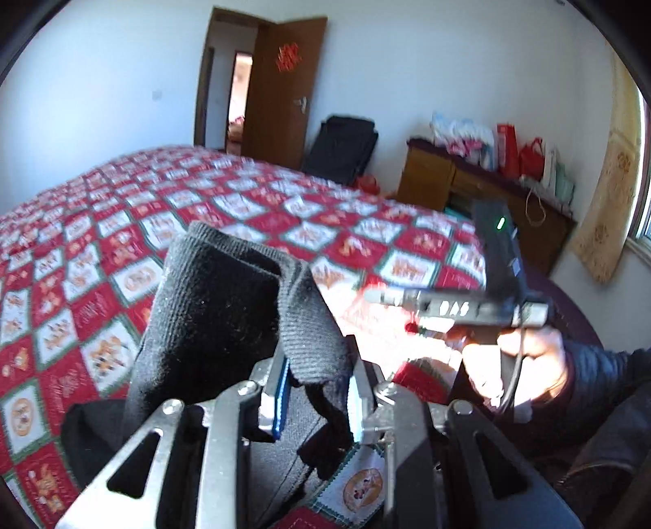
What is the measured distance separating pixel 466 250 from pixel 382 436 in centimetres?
46.4

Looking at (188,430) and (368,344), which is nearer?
(188,430)

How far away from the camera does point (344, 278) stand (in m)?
0.366

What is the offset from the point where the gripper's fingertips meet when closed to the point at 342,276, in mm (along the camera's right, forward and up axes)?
(36, 239, 37)

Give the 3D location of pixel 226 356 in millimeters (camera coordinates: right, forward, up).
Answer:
(-49, 122, -42)

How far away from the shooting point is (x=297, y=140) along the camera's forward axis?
233.5 cm

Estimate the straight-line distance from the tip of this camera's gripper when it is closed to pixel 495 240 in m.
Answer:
0.171

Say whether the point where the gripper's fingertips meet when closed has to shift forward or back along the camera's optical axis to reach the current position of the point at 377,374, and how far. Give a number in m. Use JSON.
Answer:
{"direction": "back", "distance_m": 0.039}

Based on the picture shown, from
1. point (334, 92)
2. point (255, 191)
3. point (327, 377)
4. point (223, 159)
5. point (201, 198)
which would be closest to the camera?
point (327, 377)

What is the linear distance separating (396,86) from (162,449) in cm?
244.3

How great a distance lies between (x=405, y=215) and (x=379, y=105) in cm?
192.6

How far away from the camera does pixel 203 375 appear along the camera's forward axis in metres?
0.116

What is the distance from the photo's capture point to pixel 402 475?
43 millimetres

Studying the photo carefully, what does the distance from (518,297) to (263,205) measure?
21.29 inches

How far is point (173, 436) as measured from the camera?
0.051 meters

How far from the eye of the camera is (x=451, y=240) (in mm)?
451

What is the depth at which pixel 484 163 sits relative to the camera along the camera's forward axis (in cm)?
121.9

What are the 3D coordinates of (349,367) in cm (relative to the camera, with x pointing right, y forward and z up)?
(1.3, 9.8, -3.7)

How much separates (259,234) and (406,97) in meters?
2.078

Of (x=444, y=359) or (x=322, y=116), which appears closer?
(x=444, y=359)

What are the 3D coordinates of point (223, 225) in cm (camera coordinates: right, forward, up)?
(-19.1, 46.9, 10.5)

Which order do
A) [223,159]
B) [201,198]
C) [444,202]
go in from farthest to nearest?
[444,202]
[223,159]
[201,198]

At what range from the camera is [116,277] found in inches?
11.76

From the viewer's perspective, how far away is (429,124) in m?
1.642

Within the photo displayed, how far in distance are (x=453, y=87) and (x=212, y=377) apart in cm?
234.7

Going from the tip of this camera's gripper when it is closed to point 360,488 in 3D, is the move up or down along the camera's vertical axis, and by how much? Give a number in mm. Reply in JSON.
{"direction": "down", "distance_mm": 135}
